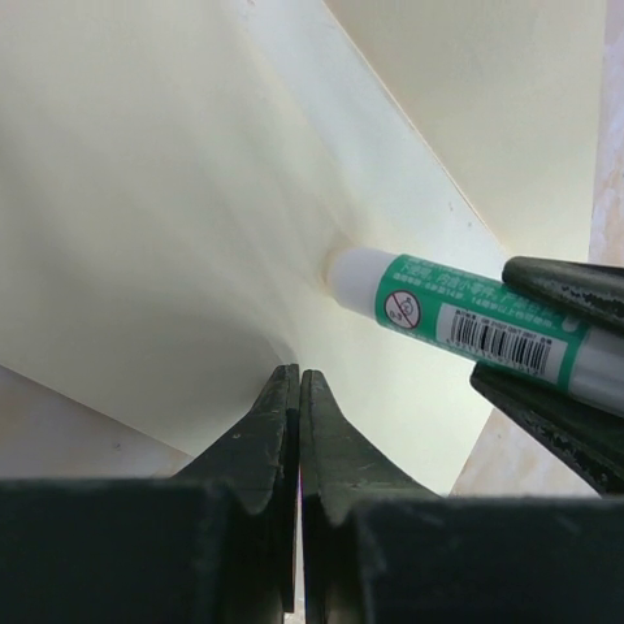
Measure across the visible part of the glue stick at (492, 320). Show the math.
True size ≈ 1.7 cm
Edge pixels: (477, 360), (505, 286)
Size in pixels = √((505 - 477)² + (360 - 286)²) = 79 px
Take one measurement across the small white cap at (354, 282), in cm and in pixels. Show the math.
True size ≈ 1.6 cm
Edge pixels: (346, 306), (367, 249)
Size in pixels = √((367 - 346)² + (306 - 249)²) = 61 px
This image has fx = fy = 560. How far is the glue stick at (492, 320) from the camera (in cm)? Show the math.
Depth = focal length · true size / size in pixels = 560 · 1.7 / 79 = 12.1 cm
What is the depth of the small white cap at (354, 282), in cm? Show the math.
Depth = focal length · true size / size in pixels = 560 · 1.6 / 61 = 14.7 cm
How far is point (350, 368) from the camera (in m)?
0.168
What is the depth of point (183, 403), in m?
0.137
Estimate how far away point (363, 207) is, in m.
0.158
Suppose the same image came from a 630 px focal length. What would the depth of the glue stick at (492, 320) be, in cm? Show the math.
Depth = focal length · true size / size in pixels = 630 · 1.7 / 79 = 13.6 cm
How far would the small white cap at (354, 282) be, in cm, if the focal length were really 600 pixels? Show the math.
Depth = focal length · true size / size in pixels = 600 · 1.6 / 61 = 15.7 cm
